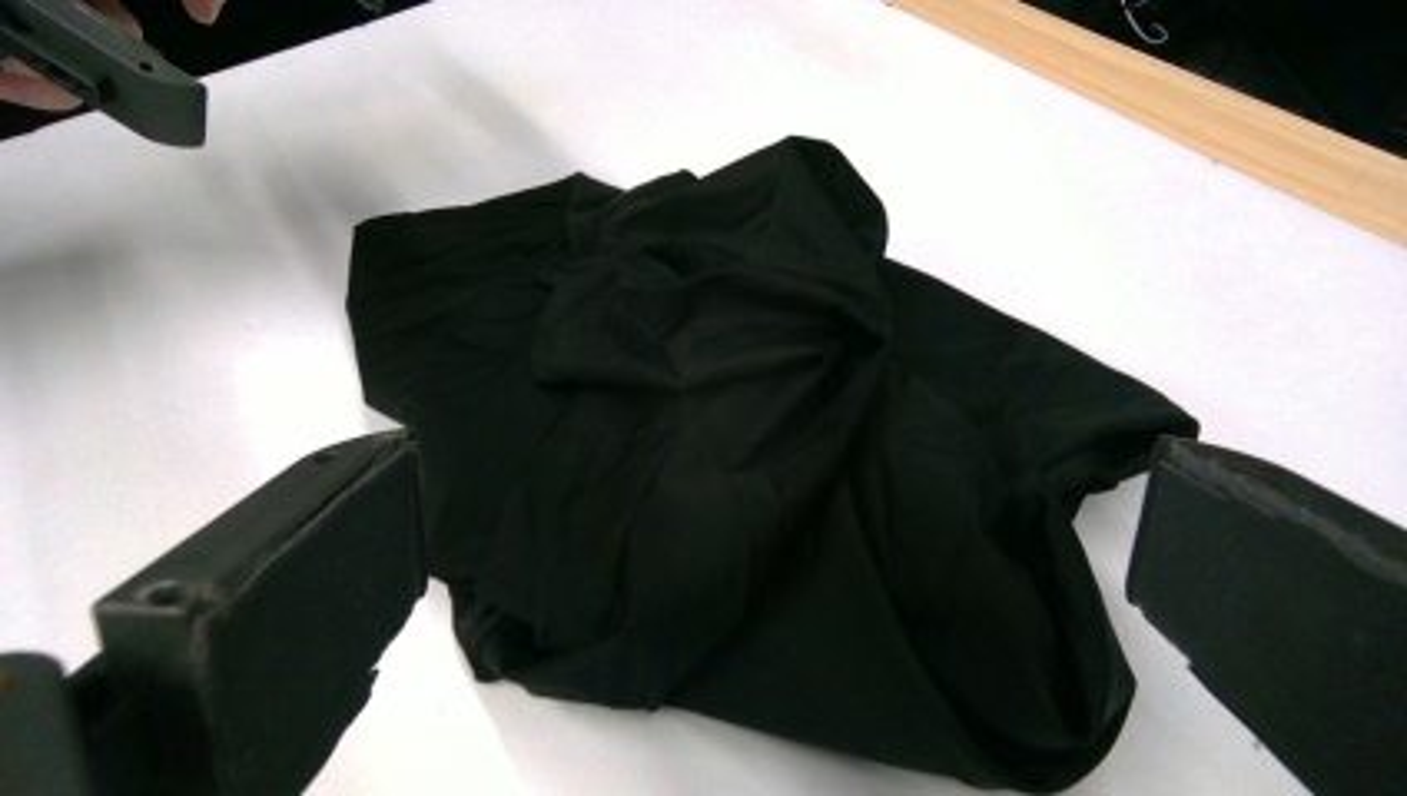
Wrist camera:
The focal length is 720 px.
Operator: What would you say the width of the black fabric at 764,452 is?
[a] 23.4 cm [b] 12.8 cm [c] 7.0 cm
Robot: [a]
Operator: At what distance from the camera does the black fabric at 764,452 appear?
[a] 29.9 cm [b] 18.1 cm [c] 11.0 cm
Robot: [b]
